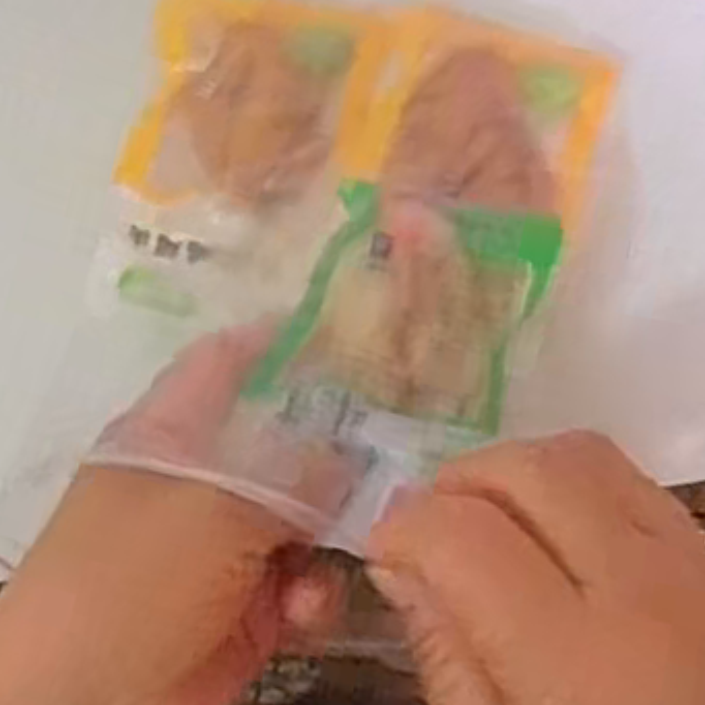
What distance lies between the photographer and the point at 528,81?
1.545 feet

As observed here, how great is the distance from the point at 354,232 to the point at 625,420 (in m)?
0.105

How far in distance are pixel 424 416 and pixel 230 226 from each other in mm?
117

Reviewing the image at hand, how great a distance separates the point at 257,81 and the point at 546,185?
10.6cm

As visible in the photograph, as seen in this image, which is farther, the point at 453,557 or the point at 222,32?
the point at 222,32

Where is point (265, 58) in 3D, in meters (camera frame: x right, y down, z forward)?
(-0.030, -0.103, 0.470)

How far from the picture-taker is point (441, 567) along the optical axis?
289mm

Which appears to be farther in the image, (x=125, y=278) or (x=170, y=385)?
(x=125, y=278)

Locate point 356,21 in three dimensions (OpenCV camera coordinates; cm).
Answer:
(0.1, -11.8, 48.0)

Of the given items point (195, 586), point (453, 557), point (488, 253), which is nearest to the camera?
point (453, 557)

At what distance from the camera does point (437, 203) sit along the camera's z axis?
1.335 ft

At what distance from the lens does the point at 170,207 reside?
1.463 feet

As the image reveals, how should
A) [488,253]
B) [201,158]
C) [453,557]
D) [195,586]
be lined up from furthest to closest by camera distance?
[201,158], [488,253], [195,586], [453,557]

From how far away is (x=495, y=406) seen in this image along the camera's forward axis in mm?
382

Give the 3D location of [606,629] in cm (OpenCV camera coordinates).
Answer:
(5.3, 5.7, 28.7)

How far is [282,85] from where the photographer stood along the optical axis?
0.466 meters

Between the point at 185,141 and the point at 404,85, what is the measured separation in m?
0.078

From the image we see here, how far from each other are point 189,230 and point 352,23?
100 mm

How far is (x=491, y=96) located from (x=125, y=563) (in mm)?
228

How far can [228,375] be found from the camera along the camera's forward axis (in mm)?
364

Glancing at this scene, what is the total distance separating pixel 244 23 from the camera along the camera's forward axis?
0.476 m

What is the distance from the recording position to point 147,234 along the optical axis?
44.1 cm

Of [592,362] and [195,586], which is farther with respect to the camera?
[592,362]
